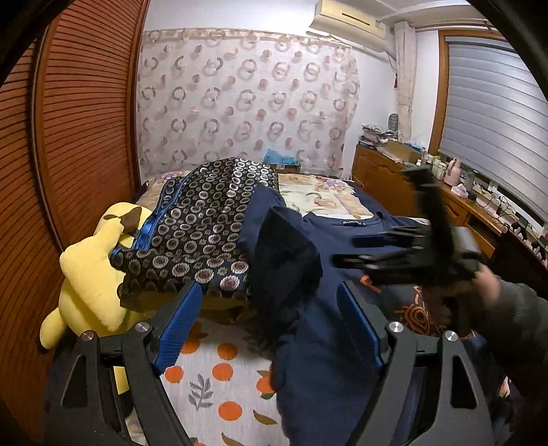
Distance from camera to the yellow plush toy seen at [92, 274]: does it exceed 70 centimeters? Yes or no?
No

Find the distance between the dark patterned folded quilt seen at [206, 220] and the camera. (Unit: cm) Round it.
28

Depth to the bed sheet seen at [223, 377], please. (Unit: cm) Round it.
16

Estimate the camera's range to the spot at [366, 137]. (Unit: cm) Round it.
204

